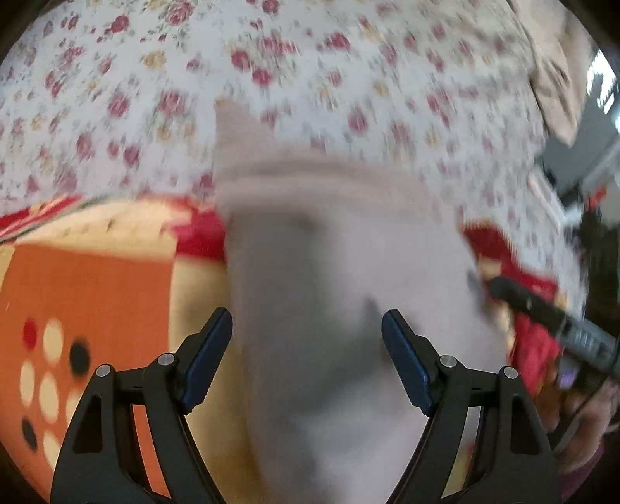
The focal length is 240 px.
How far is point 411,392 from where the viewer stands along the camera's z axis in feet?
0.237

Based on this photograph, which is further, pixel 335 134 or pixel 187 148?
pixel 335 134

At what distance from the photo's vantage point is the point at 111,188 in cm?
19.0

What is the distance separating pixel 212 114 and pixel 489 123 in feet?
1.473

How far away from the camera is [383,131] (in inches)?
9.95

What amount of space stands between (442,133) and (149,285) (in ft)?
1.346

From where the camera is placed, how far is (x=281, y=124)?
0.217 meters

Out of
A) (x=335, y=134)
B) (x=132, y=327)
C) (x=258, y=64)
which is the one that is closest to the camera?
(x=132, y=327)

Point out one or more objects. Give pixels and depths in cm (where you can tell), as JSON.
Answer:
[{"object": "beige-grey garment", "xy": [329, 271]}, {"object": "white floral sheet", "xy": [310, 77], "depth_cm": 20.4}]

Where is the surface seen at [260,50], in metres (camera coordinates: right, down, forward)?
(-0.047, -0.208, 0.176)

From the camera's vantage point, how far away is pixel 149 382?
0.184ft

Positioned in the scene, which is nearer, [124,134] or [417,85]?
[124,134]

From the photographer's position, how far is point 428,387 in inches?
2.47

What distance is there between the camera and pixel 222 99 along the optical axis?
7.33 inches

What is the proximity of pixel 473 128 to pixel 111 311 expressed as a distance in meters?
0.540

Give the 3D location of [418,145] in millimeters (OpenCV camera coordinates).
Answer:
(151, -146, 275)

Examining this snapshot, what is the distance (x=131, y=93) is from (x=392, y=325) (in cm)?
29.3

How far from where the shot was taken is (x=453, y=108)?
27.0cm
